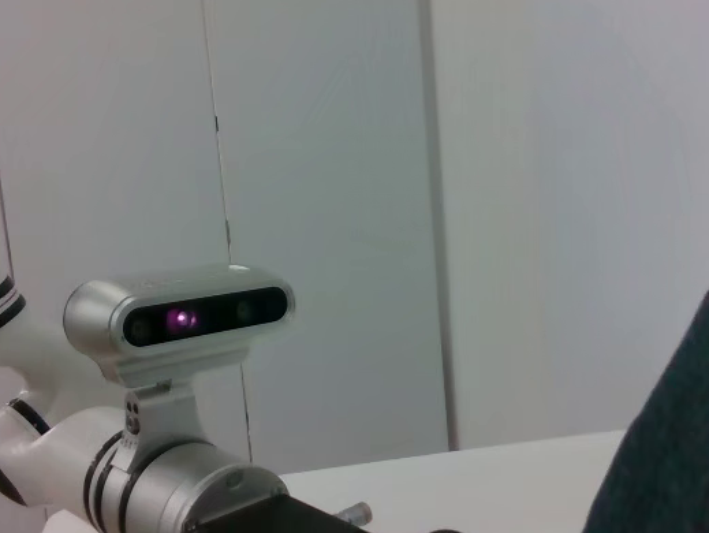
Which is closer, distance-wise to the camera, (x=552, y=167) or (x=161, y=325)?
(x=161, y=325)

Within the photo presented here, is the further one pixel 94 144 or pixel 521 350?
pixel 94 144

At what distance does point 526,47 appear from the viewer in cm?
97.9

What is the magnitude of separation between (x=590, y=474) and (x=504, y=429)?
1.502 feet

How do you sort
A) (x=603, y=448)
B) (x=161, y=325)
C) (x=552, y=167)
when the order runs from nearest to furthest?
(x=161, y=325)
(x=603, y=448)
(x=552, y=167)

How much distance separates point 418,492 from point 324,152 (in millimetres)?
799

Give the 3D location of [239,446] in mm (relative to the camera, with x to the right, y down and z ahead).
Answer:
(-192, 301, 1380)

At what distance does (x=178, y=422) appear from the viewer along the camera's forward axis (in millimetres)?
392

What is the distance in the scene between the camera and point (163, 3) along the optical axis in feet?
4.379

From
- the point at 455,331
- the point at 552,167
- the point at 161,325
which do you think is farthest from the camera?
the point at 455,331

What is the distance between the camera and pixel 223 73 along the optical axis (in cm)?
134.8

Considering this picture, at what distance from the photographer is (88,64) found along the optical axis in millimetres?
1330

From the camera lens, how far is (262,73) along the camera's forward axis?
1352mm

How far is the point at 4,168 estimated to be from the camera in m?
1.331

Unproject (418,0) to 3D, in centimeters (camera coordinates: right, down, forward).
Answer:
(10.4, -42.9, 135.2)

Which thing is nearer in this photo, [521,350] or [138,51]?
[521,350]

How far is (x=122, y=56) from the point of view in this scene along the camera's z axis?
1.334 metres

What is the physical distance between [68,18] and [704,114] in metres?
1.010

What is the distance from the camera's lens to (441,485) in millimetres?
672

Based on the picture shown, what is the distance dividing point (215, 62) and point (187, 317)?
1.042 m

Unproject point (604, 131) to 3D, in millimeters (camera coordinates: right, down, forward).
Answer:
(249, -134, 831)

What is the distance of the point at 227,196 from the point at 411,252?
318 millimetres

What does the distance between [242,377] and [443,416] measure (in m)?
0.346
